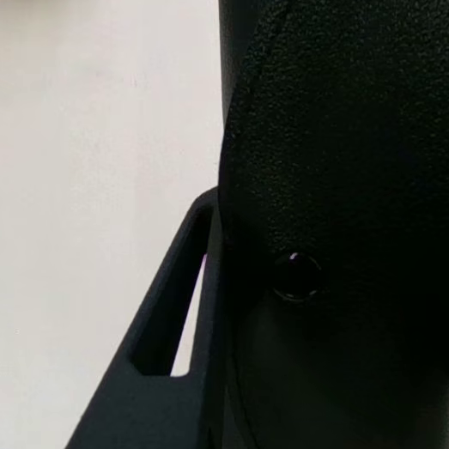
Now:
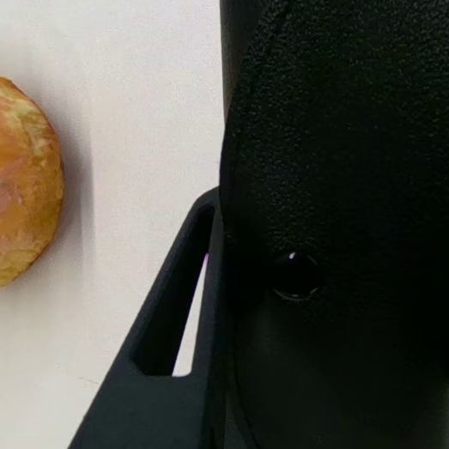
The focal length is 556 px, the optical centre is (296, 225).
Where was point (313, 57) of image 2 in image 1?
on the gripper
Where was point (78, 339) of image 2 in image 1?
[89, 36]
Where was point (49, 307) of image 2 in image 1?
[63, 6]
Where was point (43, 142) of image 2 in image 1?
out of view
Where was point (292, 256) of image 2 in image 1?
on the gripper
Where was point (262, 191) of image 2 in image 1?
on the gripper
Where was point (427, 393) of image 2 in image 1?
on the gripper
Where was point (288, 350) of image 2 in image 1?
on the gripper
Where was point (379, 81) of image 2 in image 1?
on the gripper
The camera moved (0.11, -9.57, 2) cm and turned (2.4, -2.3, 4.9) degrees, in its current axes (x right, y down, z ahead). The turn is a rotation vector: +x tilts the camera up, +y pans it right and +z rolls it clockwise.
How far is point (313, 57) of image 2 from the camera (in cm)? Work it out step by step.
In image 1: it moves with the camera, so can't triangulate
Estimated depth ≈ 8.2 cm
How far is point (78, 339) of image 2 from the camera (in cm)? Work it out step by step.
In image 1: (89, 36)
Lens distortion: small
Corrected for the turn = (89, 36) rotated by (-2.4, 2.3, -4.9) degrees = (103, 81)
Disparity in y = 81 − 339 = -258 px
Pixels from centre = 81 − 225 = -144 px
Depth = (focal length × move down − pixels from centre × move ahead) ÷ disparity = (556 × (-9.57) − (-144) × 2) ÷ (-258) = (-5320.92 − (-288)) ÷ (-258) = -5032.92 ÷ (-258) = 19.5 cm
